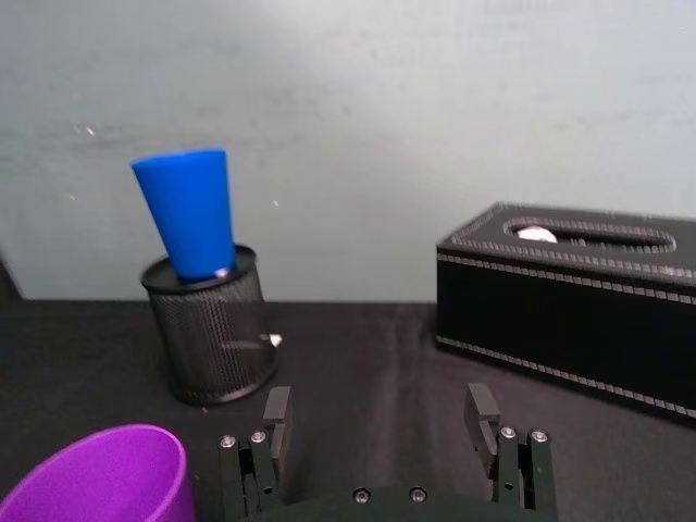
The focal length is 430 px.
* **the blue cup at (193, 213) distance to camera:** 11.0 inches
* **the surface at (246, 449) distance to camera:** 5.5 inches
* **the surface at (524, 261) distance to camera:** 11.2 inches
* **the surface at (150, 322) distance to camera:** 17.7 inches
